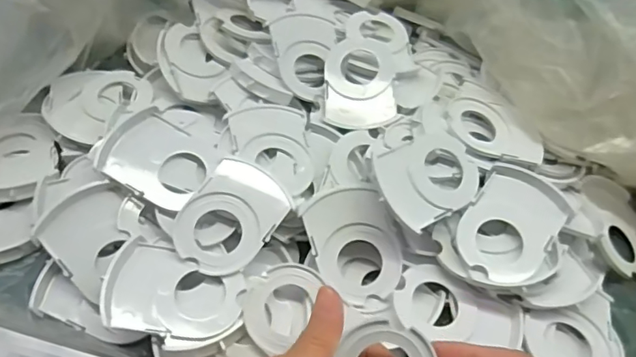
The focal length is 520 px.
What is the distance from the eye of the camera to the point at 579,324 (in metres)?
0.323

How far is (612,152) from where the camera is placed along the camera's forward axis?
0.356 m

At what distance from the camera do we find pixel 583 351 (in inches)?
12.61

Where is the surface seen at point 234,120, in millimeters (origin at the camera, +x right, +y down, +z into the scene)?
(-59, -41, 366)

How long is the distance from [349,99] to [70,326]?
0.243 meters

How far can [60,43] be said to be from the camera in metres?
0.385

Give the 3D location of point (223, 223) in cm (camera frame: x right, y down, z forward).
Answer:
(-6.1, 3.0, 33.7)

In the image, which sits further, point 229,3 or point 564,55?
point 229,3

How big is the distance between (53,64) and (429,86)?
0.940 feet

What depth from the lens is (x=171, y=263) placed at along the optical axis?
313 millimetres

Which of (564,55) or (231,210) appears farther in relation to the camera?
(564,55)

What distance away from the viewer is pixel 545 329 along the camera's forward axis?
32.1 centimetres

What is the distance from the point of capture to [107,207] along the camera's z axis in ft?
1.090

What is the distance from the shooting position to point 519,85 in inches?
14.93

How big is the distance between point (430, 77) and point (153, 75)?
0.745 ft

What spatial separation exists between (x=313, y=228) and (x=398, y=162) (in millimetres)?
70

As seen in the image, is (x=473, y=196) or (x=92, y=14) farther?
(x=92, y=14)

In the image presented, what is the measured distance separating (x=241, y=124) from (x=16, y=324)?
187mm

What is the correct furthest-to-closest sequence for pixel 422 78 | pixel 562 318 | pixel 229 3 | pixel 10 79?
pixel 229 3 → pixel 422 78 → pixel 10 79 → pixel 562 318

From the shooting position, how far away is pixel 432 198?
1.091 feet

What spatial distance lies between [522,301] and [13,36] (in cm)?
38.3

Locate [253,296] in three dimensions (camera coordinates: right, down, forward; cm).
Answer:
(-3.8, 7.0, 30.5)

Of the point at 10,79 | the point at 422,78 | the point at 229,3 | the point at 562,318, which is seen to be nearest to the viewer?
the point at 562,318
